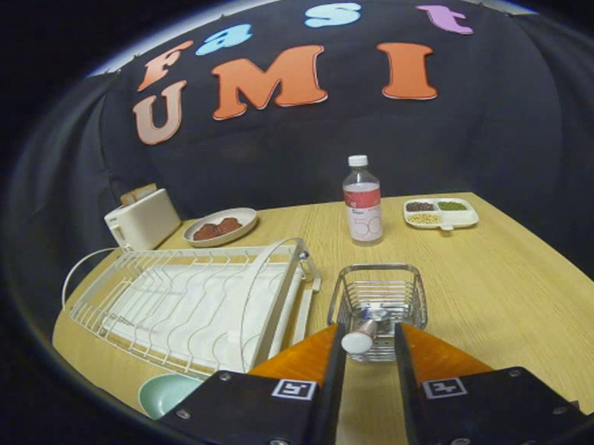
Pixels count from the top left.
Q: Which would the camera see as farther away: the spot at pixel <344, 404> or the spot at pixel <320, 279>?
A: The spot at pixel <320, 279>
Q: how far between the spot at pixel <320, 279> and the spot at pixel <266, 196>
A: 491 millimeters
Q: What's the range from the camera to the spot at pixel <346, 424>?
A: 147 millimeters
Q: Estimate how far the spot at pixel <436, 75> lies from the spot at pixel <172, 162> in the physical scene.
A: 928 millimeters
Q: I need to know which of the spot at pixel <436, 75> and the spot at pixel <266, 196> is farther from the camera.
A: The spot at pixel <266, 196>
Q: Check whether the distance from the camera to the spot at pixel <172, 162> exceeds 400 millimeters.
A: Yes
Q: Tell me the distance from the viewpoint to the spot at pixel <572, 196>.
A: 479 millimeters
